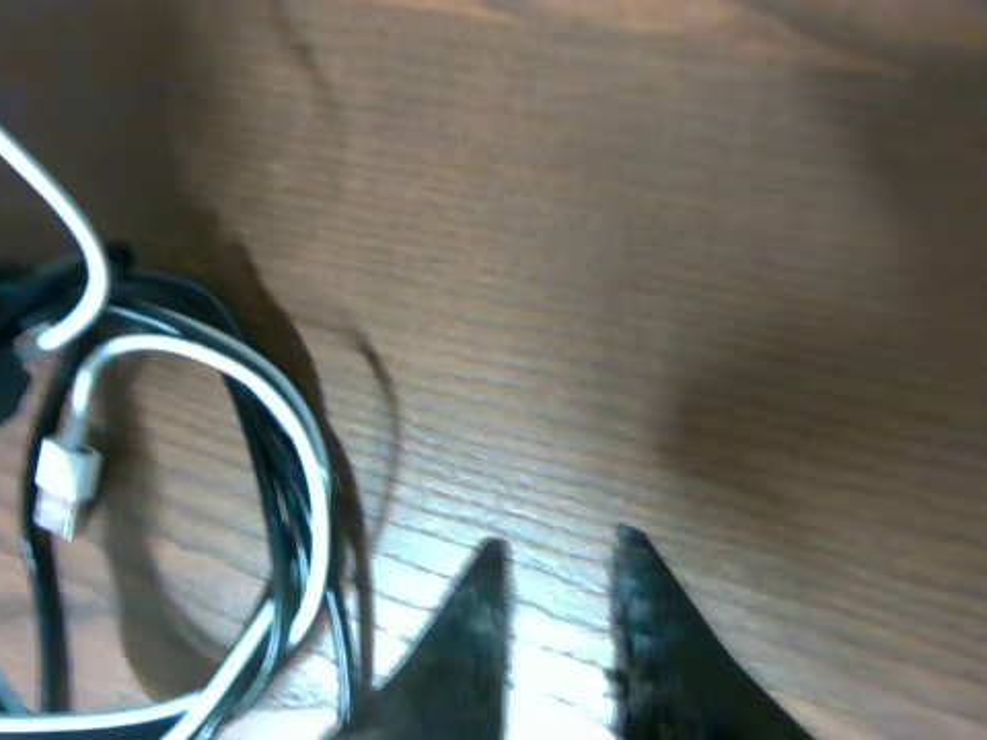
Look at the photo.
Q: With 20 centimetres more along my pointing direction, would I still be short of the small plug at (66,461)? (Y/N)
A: N.
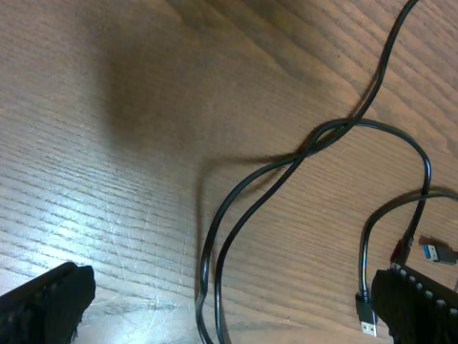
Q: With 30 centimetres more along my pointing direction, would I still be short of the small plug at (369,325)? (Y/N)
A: N.
